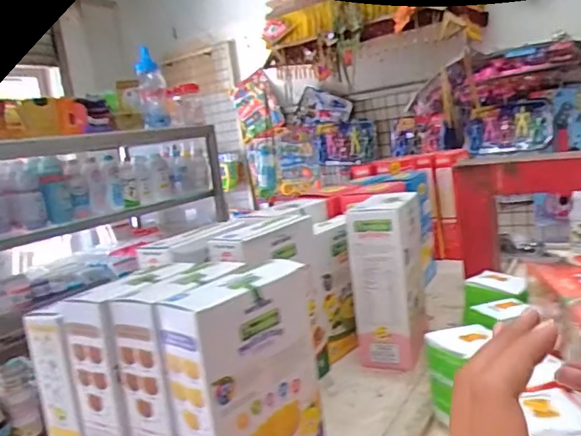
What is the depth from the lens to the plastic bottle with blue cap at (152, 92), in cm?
178.0
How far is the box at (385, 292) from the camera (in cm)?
56.0
